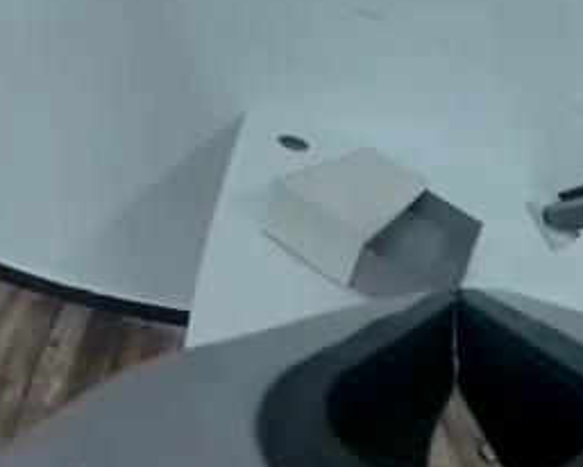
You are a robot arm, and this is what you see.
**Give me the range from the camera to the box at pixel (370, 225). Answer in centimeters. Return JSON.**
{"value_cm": 41.6}

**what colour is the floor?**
brown

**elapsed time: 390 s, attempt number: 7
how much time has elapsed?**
390 s

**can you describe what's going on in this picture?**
a pale box with its drawer-like inner part partly slid out sits on a white tabletop that has a dark round hole in it. the gripper's dark jaws show at the bottom, and part of a grey object is at the right edge. there's a pale wall behind and brown wood-look flooring at the lower left.

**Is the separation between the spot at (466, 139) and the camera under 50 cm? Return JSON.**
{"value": false}

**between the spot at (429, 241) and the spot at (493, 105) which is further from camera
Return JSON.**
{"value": "spot at (493, 105)"}

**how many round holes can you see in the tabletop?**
just one

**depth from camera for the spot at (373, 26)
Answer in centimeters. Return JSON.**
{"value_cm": 65.8}

